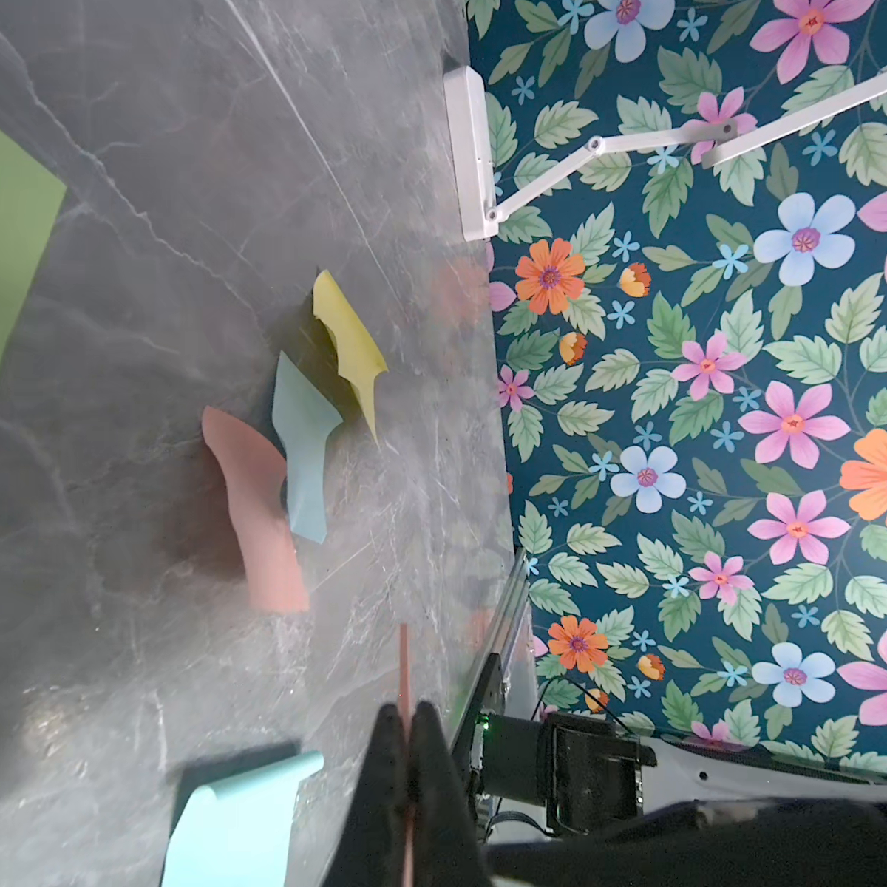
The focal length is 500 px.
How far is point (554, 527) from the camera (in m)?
0.745
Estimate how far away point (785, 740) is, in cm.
70.4
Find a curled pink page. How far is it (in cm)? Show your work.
Position in the image: (255, 466)
Opposite edges: (235, 417), (291, 612)
Size in the image = sqrt((291 - 235)^2 + (612 - 417)^2) = 203 px
Real size: about 8.9 cm
Depth = focal length * real size / size in the image = 500 * 8.9 / 203 = 21.9 cm
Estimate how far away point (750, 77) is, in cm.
52.8
